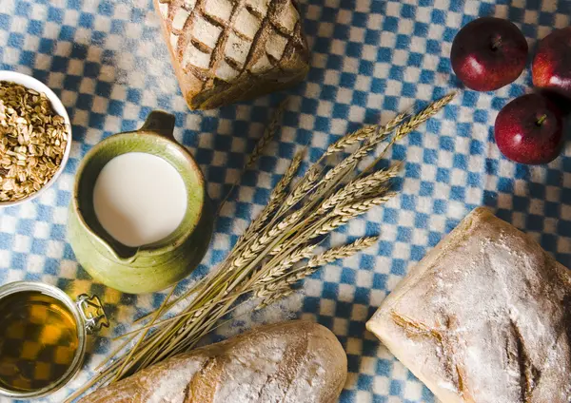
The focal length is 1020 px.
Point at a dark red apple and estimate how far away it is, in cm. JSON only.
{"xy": [488, 53], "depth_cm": 98.5}
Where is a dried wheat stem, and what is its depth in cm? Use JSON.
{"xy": [258, 148], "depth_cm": 100.7}
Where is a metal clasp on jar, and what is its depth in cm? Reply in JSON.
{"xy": [91, 313], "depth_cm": 96.6}
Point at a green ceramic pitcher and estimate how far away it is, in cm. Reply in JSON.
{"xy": [155, 254], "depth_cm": 88.8}
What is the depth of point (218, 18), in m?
0.922
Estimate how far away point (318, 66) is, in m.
1.035
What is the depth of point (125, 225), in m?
0.909
